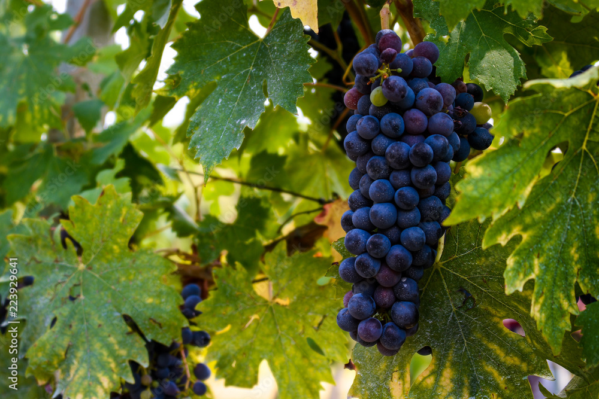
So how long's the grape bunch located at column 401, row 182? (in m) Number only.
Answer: 0.185
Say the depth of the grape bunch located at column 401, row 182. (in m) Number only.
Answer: 0.347
